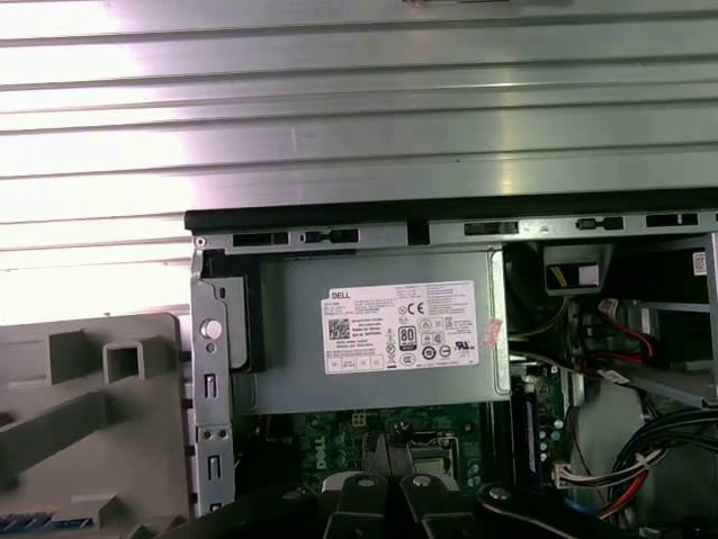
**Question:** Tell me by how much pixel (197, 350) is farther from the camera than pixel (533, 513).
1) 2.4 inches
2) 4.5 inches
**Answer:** 2

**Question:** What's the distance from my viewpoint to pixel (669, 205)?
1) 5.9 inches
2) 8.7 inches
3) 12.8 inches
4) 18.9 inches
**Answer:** 2

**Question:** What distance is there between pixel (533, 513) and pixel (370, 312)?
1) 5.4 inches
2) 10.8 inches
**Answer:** 1

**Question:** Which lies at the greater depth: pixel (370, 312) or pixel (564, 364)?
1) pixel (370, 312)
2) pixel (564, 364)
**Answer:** 2

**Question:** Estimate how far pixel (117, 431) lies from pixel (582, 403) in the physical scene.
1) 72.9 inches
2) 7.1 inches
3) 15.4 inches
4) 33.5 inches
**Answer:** 3

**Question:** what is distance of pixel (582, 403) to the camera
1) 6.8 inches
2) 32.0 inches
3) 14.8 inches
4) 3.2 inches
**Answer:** 3

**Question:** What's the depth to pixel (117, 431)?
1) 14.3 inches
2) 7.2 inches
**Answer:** 1

